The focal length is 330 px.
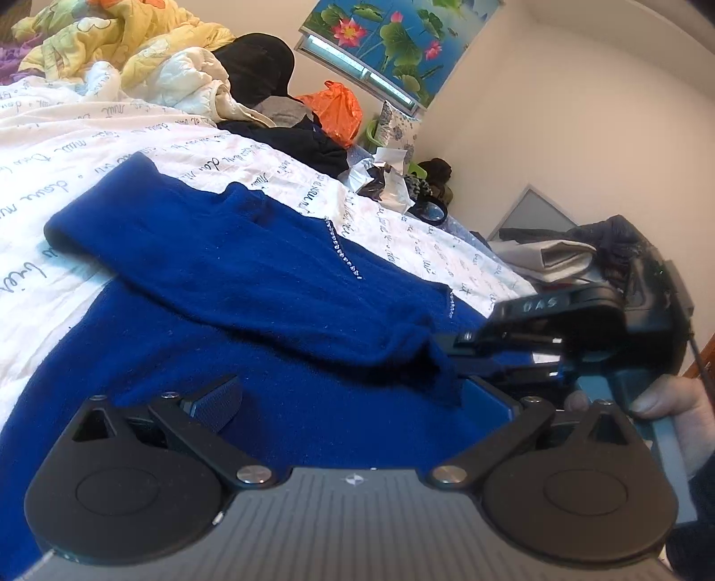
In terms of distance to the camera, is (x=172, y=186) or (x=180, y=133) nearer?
(x=172, y=186)

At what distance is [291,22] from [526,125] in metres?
1.975

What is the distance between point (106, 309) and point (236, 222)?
144 mm

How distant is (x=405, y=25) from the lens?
1.782m

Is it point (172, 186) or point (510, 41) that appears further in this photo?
point (510, 41)

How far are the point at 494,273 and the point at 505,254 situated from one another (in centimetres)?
121.7

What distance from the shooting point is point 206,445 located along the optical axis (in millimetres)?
69

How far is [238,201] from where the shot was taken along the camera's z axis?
0.282 m

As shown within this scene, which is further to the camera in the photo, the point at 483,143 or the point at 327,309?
the point at 483,143

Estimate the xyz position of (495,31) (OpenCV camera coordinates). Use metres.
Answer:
(1.251, -2.351, 2.013)

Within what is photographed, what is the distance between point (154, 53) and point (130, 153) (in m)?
0.439

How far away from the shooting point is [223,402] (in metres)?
0.113

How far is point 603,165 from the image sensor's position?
1.748 metres

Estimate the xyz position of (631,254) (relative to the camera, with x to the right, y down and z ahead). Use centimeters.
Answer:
(156.4, -25.3, 137.7)

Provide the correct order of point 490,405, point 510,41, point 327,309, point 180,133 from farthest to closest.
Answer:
1. point 510,41
2. point 180,133
3. point 327,309
4. point 490,405

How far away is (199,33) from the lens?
21.79 inches

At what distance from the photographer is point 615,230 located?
1.455 metres

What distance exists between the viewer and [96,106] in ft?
0.945

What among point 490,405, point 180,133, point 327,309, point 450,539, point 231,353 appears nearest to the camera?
point 450,539

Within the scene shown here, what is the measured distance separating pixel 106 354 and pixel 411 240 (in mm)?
502

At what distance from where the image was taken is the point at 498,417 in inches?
3.95

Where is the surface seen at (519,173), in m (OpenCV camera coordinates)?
(1.331, -1.005, 2.296)

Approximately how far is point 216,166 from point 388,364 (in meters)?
0.328
